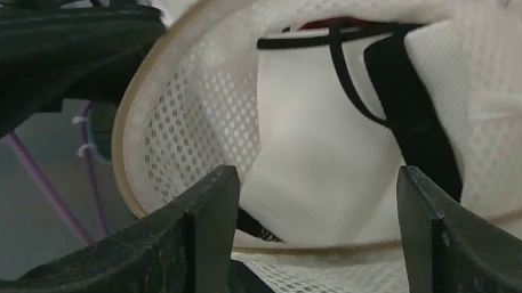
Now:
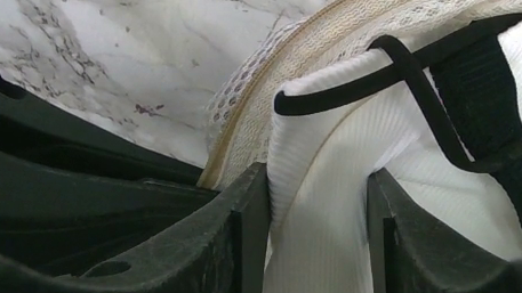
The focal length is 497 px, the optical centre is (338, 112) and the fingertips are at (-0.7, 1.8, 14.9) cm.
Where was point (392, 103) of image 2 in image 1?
[320, 55]
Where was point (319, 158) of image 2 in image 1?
[269, 77]
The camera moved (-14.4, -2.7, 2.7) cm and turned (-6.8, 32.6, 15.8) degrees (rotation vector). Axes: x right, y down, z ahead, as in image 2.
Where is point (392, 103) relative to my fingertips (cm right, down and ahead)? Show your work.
In image 1: (320, 55)
Lens distortion: small
Corrected for the turn = (320, 55) rotated by (6.8, -32.6, -15.8) degrees = (-37, 28)
Shift in x = -37 − 392 = -429 px
Pixels from centre = -37 − 338 = -375 px
Depth = (focal length × move right − pixels from centre × move ahead) / shift = (497 × (-14.4) − (-375) × 2.7) / (-429) = (-7156.8 − (-1012.5)) / (-429) = -6144.3 / (-429) = 14.3 cm
Right of the camera = (x − centre x) × depth / focal length = (392 − 338) × 14.3 / 497 = 1.6 cm
Down from the camera = (y − centre y) × depth / focal length = (103 − 112) × 14.3 / 497 = -0.3 cm
From the fingertips = (right, down, depth) − fingertips = (1.6, -0.3, 14.3) − (-0.7, 1.8, 14.9) = (2.3, -2.1, -0.6) cm
Between the fingers? no
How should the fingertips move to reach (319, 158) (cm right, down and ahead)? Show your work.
In image 1: (269, 77)
Lens distortion: small
Corrected for the turn = (269, 77) rotated by (6.8, -32.6, -15.8) degrees = (-107, 71)
Shift in x = -107 − 319 = -426 px
Pixels from centre = -107 − 338 = -445 px
Depth = (focal length × move right − pixels from centre × move ahead) / shift = (497 × (-14.4) − (-445) × 2.7) / (-426) = (-7156.8 − (-1201.5)) / (-426) = -5955.3 / (-426) = 14.0 cm
Right of the camera = (x − centre x) × depth / focal length = (319 − 338) × 14.0 / 497 = -0.5 cm
Down from the camera = (y − centre y) × depth / focal length = (158 − 112) × 14.0 / 497 = 1.3 cm
From the fingertips = (right, down, depth) − fingertips = (-0.5, 1.3, 14.0) − (-0.7, 1.8, 14.9) = (0.2, -0.5, -0.9) cm
Between the fingers? maybe
